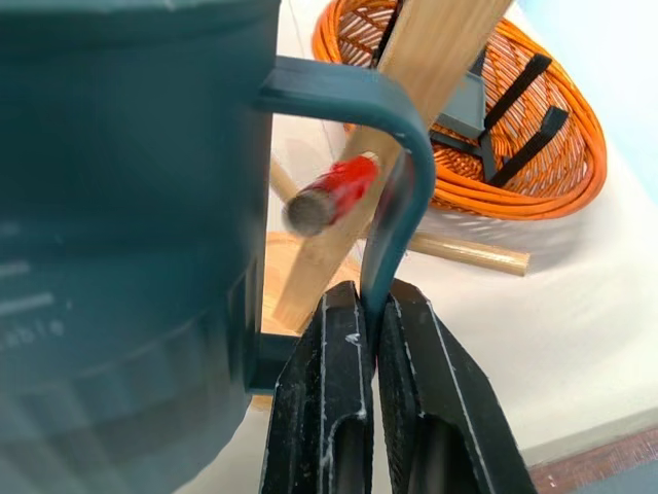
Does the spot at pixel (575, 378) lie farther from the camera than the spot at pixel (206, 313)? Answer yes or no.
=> Yes.
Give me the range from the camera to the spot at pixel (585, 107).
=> ~32.5 cm.
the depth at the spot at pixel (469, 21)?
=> ~8.6 cm.
